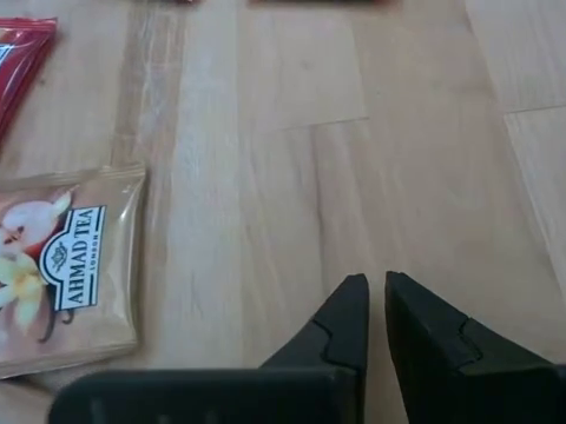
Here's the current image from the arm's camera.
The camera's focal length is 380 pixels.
How far left/right, up/down and in/out from the fingertips is the red packet at (x=1, y=45) (inches)? Just the number. Use signs: + is right and up and forward.
Answer: (-5.7, +2.7, +2.8)
The tan packet at (x=46, y=225) - right of the hand or not? Answer yes or no.
Answer: No.
Measured only along the gripper's pointing direction, how far away from the fingertips is the tan packet at (x=46, y=225) (inches)? Just the number.
Answer: 0.6
In the wrist cam, what up/down offset separates the end effector's pointing axis from the tan packet at (x=46, y=225) (inches)? Just the number. Count up as positive.
Answer: +0.4
